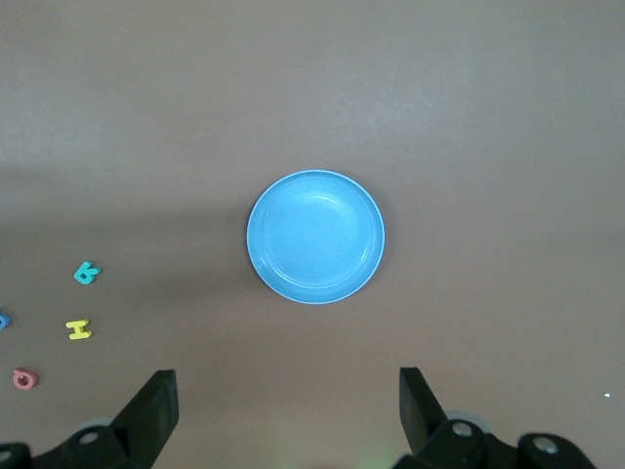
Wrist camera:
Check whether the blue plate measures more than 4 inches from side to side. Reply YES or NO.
YES
